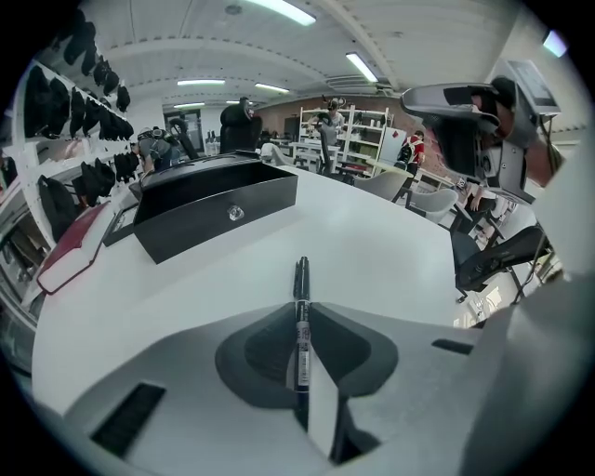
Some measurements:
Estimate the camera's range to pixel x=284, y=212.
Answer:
23.9 cm
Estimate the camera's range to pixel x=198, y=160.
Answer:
27.9 cm
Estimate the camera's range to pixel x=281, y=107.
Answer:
402.6 cm
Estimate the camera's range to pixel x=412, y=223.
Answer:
25.0 cm
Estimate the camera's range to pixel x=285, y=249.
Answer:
16.7 cm
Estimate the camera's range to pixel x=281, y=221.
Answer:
21.5 cm
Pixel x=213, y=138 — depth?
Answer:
409.4 cm
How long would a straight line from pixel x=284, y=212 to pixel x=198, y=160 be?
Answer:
27.3 cm
